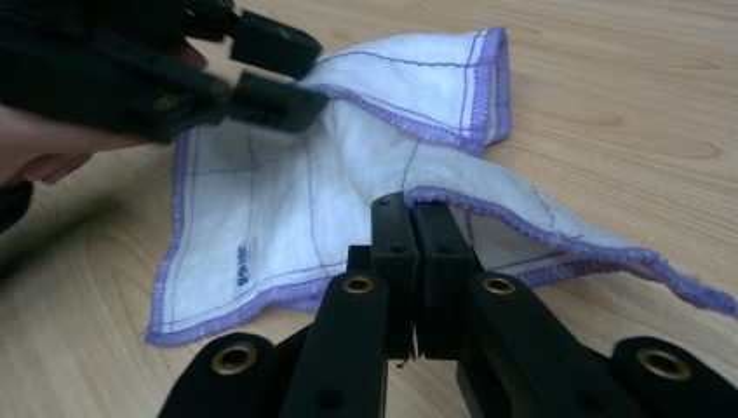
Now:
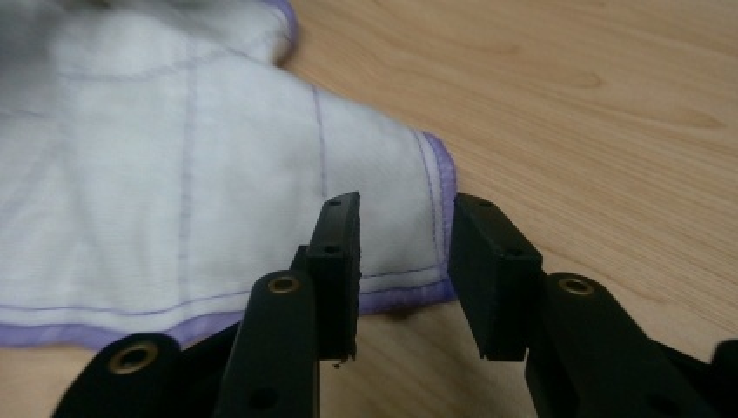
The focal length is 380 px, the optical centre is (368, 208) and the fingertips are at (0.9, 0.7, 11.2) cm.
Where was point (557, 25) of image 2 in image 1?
[664, 92]
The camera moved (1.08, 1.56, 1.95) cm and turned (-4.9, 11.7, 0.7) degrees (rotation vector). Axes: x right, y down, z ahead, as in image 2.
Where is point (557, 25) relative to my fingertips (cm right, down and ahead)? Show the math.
Same point in image 1: (664, 92)
Lens distortion: small
Corrected for the turn = (664, 92) rotated by (4.9, -11.7, -0.7) degrees = (560, 69)
Parallax in y = 69 − 25 = 44 px
Pixels from centre = 69 − 208 = -139 px
Depth = (focal length × move down − pixels from centre × move ahead) / parallax = (380 × 1.56 − (-139) × 1.95) / 44 = (592.8 − (-271.05)) / 44 = 863.85 / 44 = 19.6 cm
Right of the camera ≈ 9.9 cm
Down from the camera ≈ -9.6 cm
From the fingertips = (right, down, depth) − fingertips = (9.9, -9.6, 19.6) − (0.9, 0.7, 11.2) = (9.0, -10.3, 8.4) cm
Between the fingers? no
